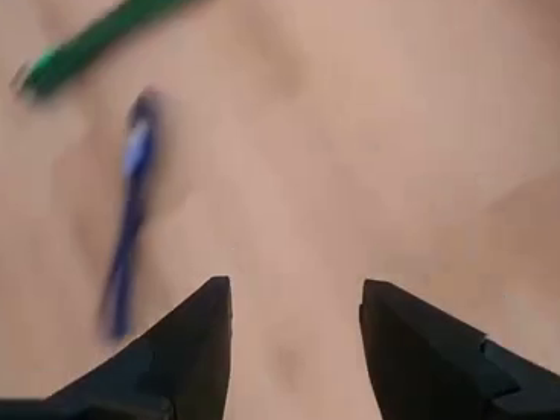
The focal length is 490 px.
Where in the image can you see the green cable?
[122,17]

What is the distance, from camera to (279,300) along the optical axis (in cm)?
27.5

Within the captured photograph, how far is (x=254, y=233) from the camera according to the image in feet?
0.925

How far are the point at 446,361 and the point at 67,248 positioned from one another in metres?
0.300

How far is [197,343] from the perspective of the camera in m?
0.072

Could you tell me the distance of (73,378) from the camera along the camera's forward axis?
31.4cm

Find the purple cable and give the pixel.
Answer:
(127, 215)

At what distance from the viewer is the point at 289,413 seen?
0.271 m

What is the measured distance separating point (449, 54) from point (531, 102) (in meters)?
0.046

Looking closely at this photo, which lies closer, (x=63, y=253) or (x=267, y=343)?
(x=267, y=343)

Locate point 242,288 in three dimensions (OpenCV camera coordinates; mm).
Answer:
(-22, 45, 282)

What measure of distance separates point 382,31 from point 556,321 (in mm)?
168

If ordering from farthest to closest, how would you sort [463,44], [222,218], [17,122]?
[17,122]
[222,218]
[463,44]

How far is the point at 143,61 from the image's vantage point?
1.019ft

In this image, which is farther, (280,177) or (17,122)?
(17,122)

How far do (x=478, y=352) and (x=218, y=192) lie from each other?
22.9 cm

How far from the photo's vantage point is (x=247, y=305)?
281 mm

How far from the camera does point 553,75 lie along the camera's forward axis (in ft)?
0.788

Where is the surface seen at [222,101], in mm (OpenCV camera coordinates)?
(-34, -64, 292)
